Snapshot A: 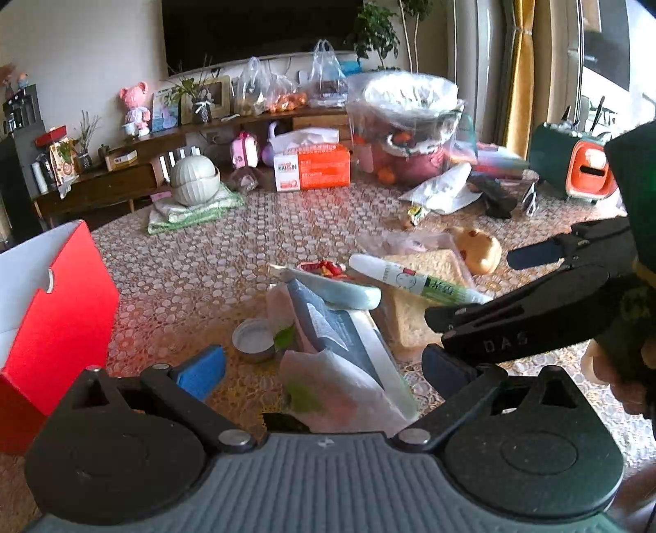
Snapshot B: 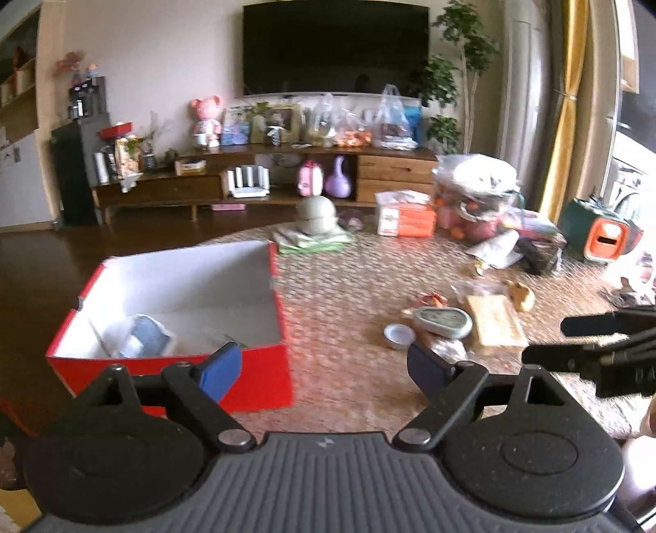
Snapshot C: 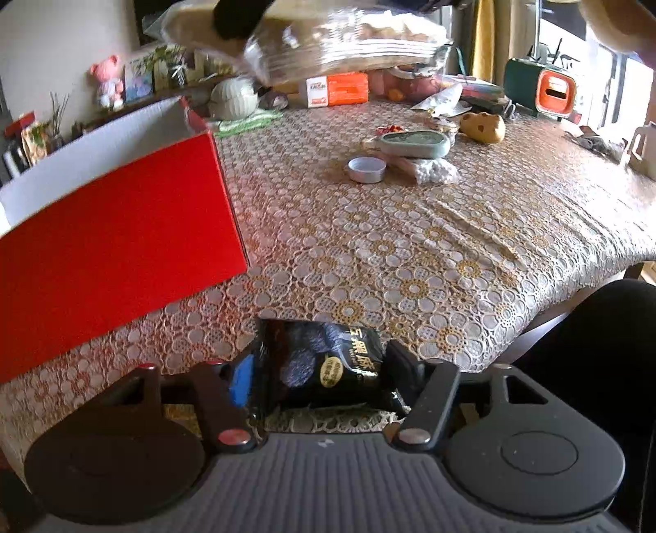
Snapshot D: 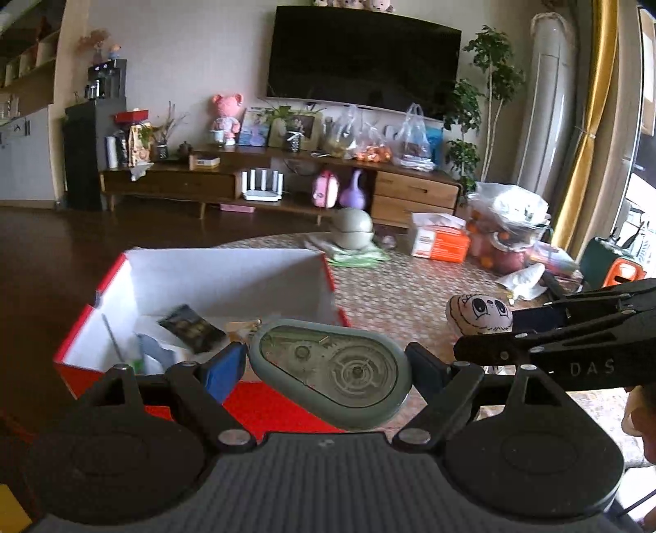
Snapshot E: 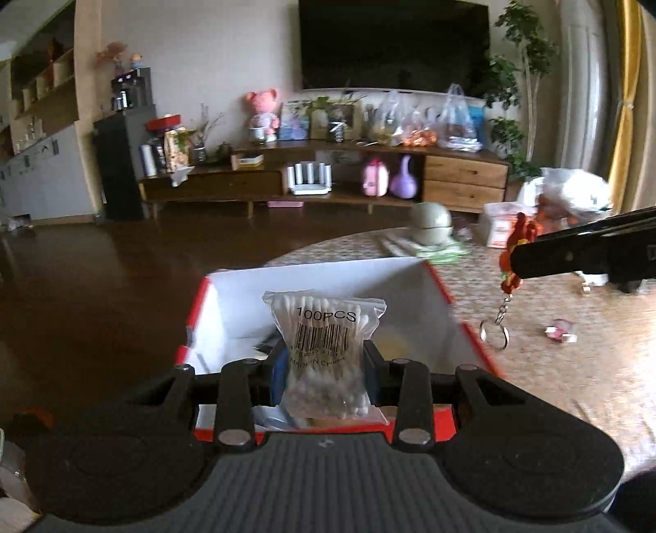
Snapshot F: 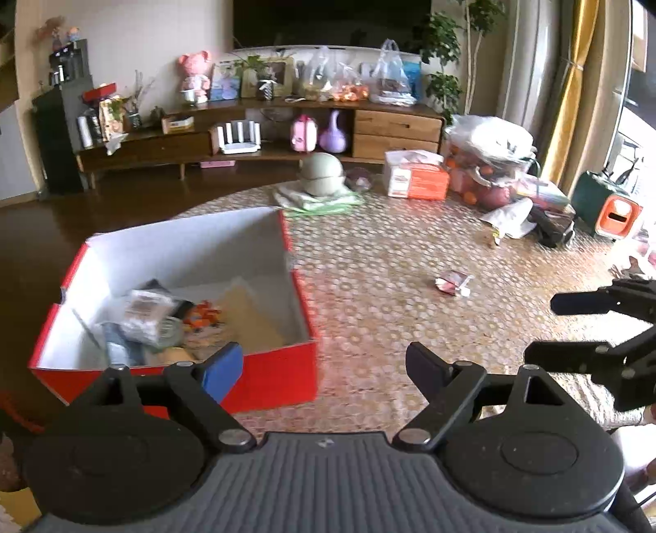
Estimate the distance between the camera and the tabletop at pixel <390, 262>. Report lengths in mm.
468 mm.
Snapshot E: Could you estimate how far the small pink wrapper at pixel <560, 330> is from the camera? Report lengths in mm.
369 mm.
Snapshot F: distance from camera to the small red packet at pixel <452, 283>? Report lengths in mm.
419 mm.
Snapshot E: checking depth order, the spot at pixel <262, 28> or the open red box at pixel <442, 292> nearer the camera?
The open red box at pixel <442, 292>.
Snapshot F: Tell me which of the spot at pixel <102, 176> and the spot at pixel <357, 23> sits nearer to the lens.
The spot at pixel <357, 23>.
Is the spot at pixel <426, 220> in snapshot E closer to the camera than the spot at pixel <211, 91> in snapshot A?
Yes.
